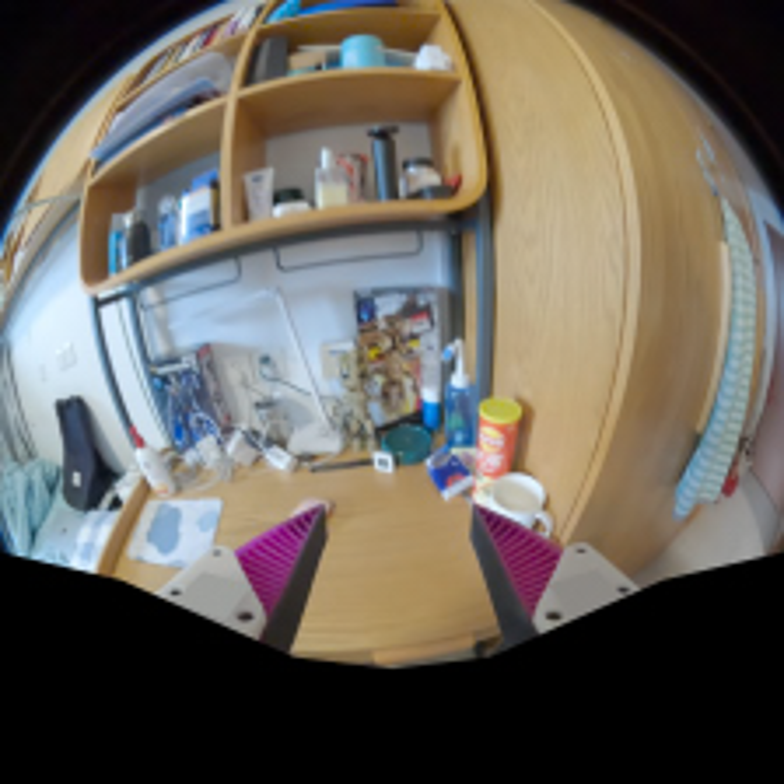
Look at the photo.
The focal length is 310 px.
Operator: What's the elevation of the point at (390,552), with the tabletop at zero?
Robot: 0.000 metres
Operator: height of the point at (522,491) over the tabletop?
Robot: 0.070 metres
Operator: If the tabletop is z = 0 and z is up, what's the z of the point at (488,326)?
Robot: 0.312 metres
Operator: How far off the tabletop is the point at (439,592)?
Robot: 0.000 metres
